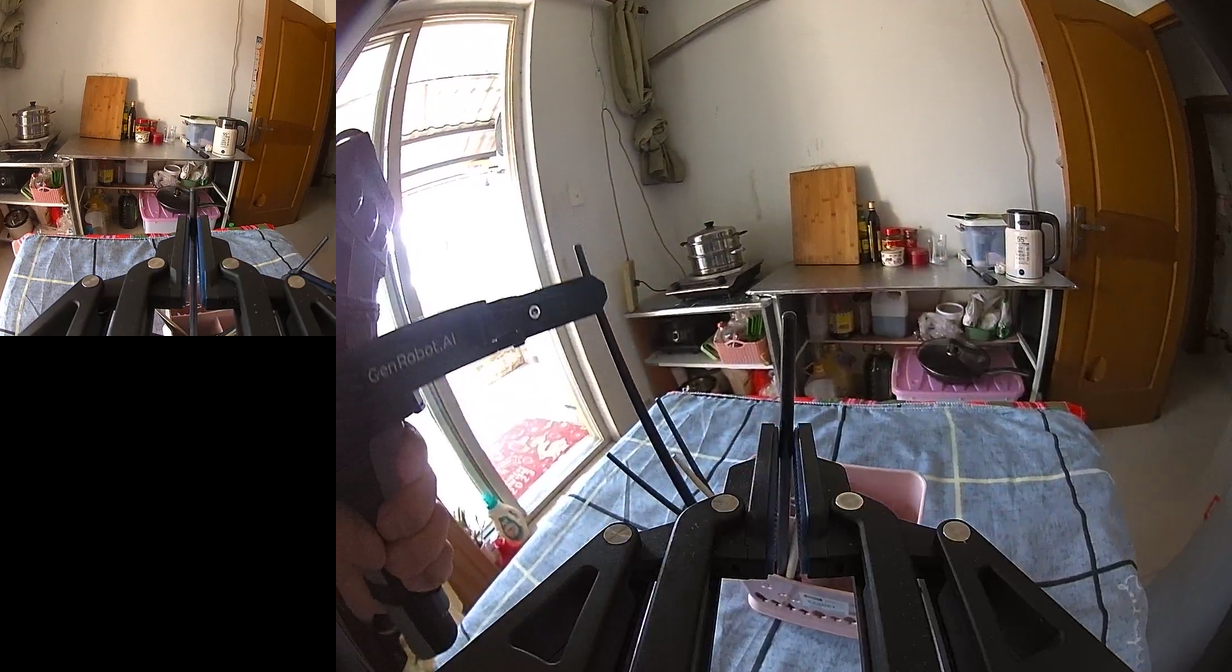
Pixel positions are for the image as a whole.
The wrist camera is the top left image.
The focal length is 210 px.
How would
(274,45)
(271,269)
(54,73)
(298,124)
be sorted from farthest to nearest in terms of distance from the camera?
1. (298,124)
2. (54,73)
3. (274,45)
4. (271,269)

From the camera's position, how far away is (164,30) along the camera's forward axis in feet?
4.40

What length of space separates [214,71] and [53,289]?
1.65 meters

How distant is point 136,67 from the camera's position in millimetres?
1415

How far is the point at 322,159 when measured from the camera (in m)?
2.69

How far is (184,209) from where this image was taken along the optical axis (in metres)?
1.34

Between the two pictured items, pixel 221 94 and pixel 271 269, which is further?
pixel 221 94

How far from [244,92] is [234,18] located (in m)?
0.66

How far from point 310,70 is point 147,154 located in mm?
1397

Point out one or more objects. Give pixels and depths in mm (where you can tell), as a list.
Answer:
- blue checked tablecloth [59,270]: 415 mm
- thin dark chopstick [193,322]

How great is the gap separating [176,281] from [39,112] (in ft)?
4.50

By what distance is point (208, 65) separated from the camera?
4.890ft

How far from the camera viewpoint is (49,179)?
3.752 ft

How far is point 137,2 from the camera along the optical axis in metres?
1.22

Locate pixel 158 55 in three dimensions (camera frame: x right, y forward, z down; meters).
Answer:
(-0.093, 1.406, -0.828)

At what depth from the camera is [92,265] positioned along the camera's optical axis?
451 millimetres

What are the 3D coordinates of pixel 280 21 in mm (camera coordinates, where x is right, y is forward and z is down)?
(760, 1077, -1054)

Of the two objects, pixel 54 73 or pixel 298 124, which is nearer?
pixel 54 73
